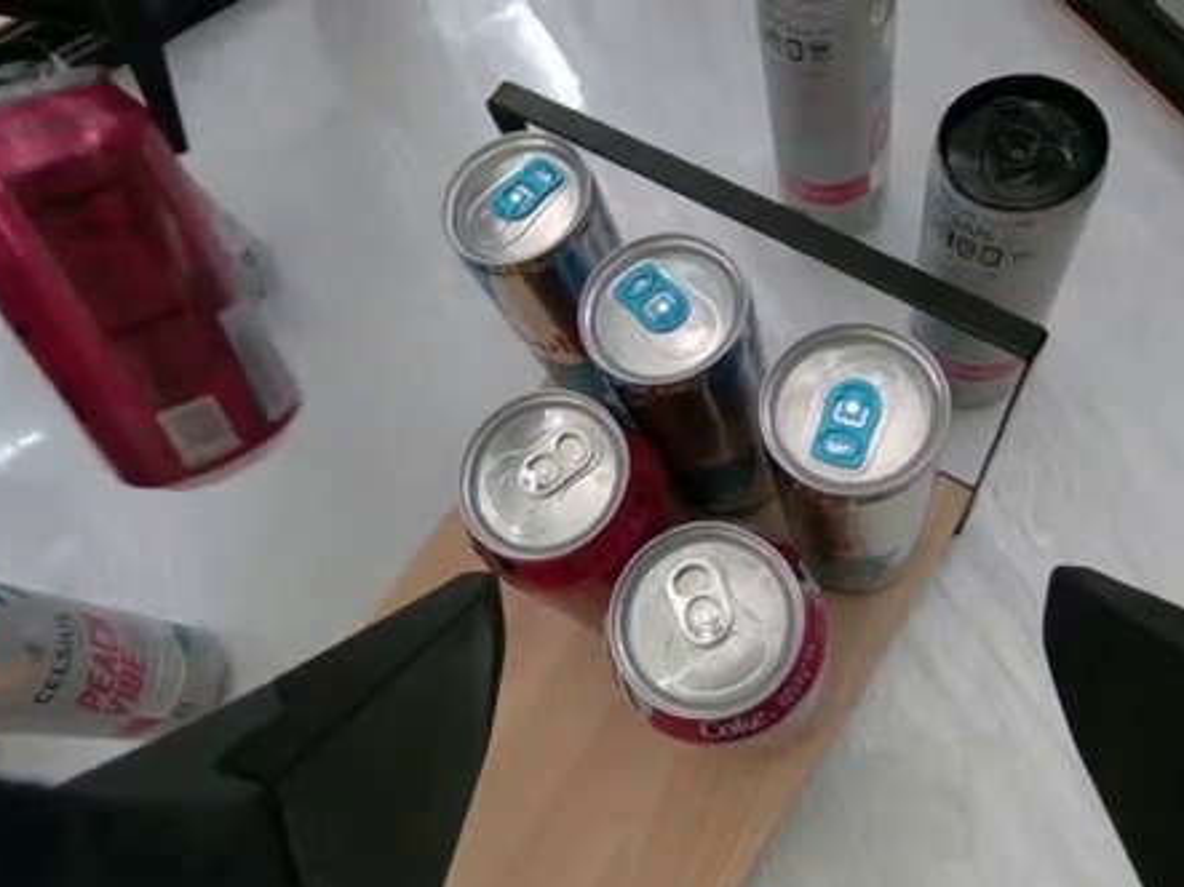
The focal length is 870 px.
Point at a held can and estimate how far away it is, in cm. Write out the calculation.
Location: (108, 281)
Opposite edges: (16, 338), (209, 199)
Size in the image = sqrt((209 - 16)^2 + (338 - 199)^2) = 238 px
Real size ≈ 6.8 cm
Depth = focal length * real size / size in the image = 870 * 6.8 / 238 = 24.9 cm
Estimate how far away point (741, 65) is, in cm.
51.6
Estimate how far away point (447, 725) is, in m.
0.085
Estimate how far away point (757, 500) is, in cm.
35.5
